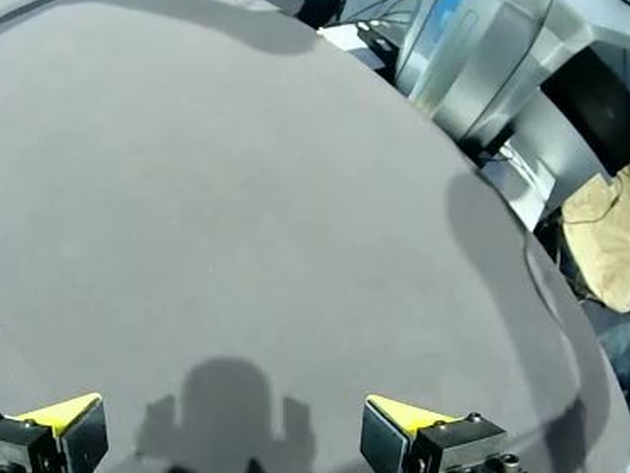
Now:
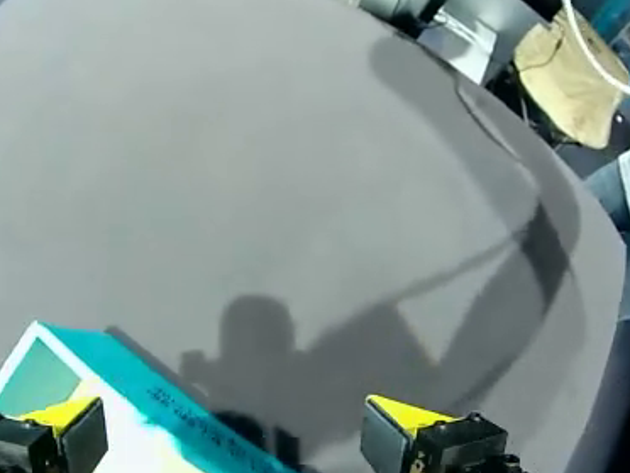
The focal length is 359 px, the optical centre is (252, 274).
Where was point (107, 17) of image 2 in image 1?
[160, 57]
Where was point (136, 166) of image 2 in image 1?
[130, 266]
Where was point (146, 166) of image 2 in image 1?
[143, 271]
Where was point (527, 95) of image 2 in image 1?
[565, 246]
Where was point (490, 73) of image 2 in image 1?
[540, 220]
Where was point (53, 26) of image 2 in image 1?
[100, 46]
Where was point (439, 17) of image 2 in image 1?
[505, 151]
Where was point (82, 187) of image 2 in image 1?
[60, 268]
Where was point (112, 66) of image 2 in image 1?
[144, 120]
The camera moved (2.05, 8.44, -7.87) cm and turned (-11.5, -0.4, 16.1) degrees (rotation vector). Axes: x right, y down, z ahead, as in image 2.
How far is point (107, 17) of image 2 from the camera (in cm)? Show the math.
Match in image 1: (160, 57)
Lens distortion: too large to triangulate
Estimated depth ≈ 43.7 cm
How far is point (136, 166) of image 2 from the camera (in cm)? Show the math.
Match in image 1: (130, 266)
Lens distortion: too large to triangulate
Estimated depth ≈ 37.7 cm
